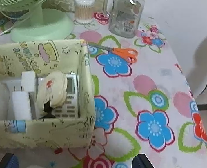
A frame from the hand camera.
Tell me how far into the scene the round cream case @ (52, 88) sits, measured from the camera. In cm, please.
Around 29.0 centimetres.
Tell me how far into the scene the pale yellow printed box @ (30, 133) sits, measured from the camera. In cm, please.
Around 20.0 centimetres.
Tell me how far into the scene the cotton swab jar @ (84, 9) sits, measured from the camera. In cm, please.
Around 45.8 centimetres.
